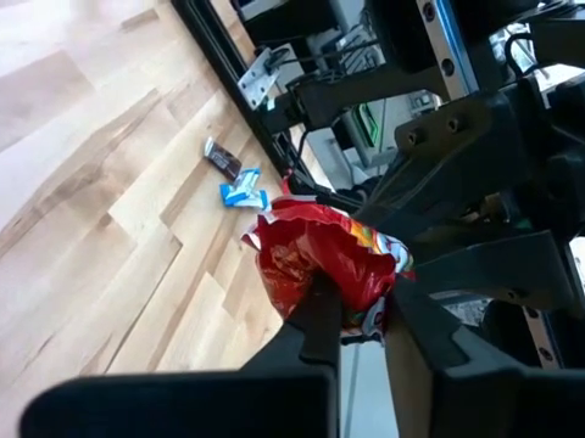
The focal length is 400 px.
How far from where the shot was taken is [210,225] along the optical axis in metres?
0.513

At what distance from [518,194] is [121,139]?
396 millimetres

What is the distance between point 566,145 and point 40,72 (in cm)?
41.1

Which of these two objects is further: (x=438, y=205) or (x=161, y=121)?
(x=161, y=121)

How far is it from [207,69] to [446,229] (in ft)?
1.745

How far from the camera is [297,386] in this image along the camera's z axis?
35 mm

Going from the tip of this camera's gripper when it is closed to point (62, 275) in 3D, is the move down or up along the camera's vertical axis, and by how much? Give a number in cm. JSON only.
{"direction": "down", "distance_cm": 2.6}

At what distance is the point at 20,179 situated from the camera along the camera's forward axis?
32.9 cm

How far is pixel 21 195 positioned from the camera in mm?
326

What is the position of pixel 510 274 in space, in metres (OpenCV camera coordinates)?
(0.072, 0.018, 0.124)

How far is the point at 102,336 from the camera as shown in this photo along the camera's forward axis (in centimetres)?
35.2

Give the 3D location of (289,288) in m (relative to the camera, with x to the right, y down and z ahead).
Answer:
(-0.001, 0.019, 0.107)

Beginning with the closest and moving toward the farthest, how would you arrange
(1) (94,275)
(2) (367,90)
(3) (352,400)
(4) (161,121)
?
(1) (94,275), (4) (161,121), (2) (367,90), (3) (352,400)

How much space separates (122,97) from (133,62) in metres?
0.056

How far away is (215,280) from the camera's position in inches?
19.43

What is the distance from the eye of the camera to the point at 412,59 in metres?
0.154

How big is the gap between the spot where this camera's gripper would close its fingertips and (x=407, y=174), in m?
0.056

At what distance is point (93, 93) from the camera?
0.410 metres

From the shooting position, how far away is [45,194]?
342 millimetres

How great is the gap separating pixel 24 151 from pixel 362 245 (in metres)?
0.339

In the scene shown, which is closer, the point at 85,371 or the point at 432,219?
the point at 432,219

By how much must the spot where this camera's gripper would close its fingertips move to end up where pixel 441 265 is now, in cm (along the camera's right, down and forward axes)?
(2.9, -0.5, 1.7)

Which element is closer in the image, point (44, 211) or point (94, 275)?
point (44, 211)

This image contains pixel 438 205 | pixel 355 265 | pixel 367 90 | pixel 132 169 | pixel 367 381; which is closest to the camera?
pixel 355 265

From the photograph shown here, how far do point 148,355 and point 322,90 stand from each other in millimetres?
420

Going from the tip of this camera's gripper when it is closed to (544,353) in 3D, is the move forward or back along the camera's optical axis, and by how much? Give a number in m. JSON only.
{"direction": "forward", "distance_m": 0.043}

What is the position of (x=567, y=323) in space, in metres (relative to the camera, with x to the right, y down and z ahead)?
(0.108, 0.041, 0.145)
